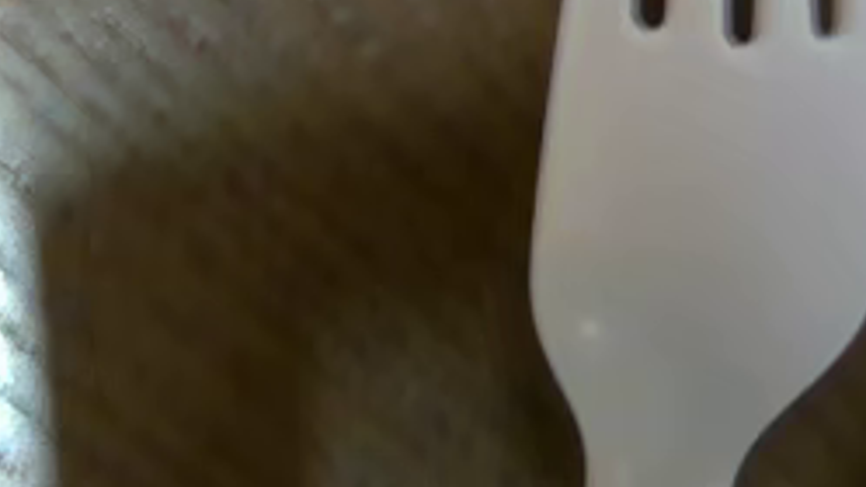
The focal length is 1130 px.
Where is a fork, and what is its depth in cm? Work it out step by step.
Pixel: (721, 147)
Opposite edges: (542, 338), (822, 369)
Size in pixels = sqrt((822 - 542)^2 + (369 - 338)^2) = 282 px
True size: about 2.4 cm
Distance = focal length * true size / size in pixels = 1130 * 2.4 / 282 = 9.6 cm
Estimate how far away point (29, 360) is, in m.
0.09
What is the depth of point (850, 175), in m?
0.09
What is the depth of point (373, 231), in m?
0.09
